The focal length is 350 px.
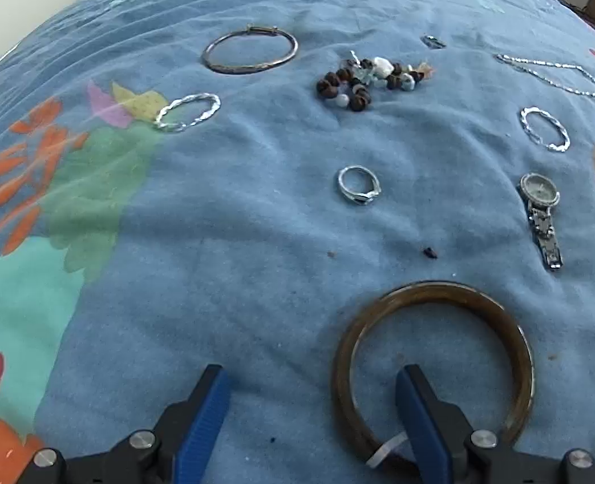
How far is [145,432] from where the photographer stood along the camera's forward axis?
0.238ft

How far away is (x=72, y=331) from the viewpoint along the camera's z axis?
0.396 ft

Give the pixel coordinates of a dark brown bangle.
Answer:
[433,369]

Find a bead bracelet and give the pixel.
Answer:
(365, 78)

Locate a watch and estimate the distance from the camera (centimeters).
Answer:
(542,215), 14.3 centimeters

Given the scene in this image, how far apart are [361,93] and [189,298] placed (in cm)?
14.9

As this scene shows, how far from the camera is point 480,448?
0.207ft

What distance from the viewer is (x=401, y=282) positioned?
0.430 feet

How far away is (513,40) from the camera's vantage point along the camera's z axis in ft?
0.888

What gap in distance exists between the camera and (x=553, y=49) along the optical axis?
0.287m

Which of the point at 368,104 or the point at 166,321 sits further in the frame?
the point at 368,104

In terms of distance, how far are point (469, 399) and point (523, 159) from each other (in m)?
0.139

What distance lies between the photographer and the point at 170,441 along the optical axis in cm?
7.1

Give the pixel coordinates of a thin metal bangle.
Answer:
[251,51]

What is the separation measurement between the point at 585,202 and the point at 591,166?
41 mm

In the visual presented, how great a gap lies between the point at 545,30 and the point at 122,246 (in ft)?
1.877

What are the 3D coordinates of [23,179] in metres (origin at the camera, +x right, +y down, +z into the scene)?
(-0.179, -0.046, 0.176)

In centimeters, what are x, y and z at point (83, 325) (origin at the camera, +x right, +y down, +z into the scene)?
(-8.9, 3.2, 12.2)

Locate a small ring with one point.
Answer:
(357,185)

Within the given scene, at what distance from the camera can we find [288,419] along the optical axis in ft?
0.339

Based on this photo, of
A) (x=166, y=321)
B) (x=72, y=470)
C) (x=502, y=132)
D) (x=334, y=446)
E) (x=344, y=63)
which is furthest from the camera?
(x=344, y=63)

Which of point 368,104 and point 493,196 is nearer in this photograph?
point 493,196
